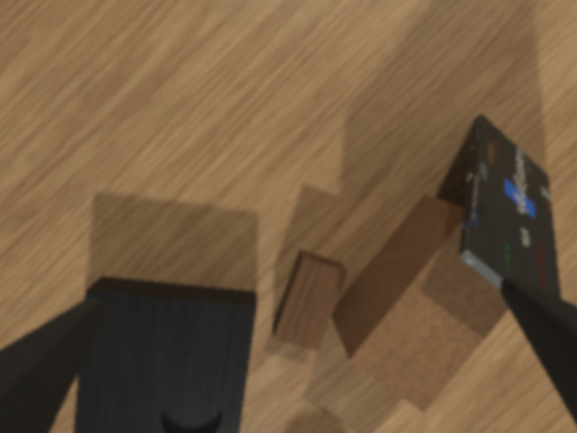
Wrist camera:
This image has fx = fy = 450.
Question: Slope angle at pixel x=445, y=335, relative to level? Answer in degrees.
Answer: 0°

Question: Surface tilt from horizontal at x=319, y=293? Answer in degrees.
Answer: 0°

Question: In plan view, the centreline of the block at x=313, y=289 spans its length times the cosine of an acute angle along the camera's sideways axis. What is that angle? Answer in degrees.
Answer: 71°

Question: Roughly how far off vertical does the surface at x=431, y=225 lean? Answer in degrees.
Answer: 0°

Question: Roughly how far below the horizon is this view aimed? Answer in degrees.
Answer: 79°

